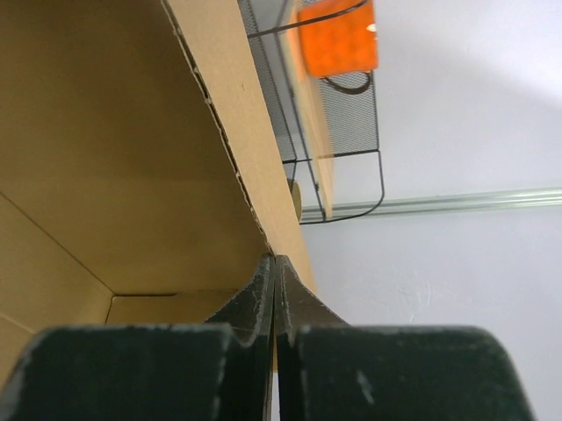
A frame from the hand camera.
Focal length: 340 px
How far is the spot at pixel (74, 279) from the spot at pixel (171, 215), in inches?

4.5in.

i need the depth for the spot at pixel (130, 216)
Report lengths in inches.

8.5in.

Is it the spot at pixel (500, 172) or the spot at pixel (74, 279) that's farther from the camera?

The spot at pixel (500, 172).

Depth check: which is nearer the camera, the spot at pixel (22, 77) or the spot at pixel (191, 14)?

The spot at pixel (191, 14).

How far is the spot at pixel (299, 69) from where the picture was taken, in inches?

15.4in.

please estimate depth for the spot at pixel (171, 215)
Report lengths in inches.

8.3in.

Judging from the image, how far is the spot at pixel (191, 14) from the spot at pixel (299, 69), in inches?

12.6in.

